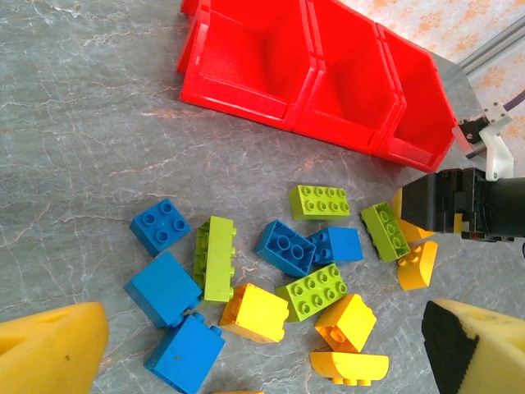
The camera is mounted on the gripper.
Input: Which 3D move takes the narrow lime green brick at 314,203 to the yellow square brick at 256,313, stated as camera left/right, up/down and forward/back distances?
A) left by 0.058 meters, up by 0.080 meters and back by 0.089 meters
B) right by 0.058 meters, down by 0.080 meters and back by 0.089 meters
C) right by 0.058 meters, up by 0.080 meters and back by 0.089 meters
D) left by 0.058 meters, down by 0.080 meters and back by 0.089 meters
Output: D)
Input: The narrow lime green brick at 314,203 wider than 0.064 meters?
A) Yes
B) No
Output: B)
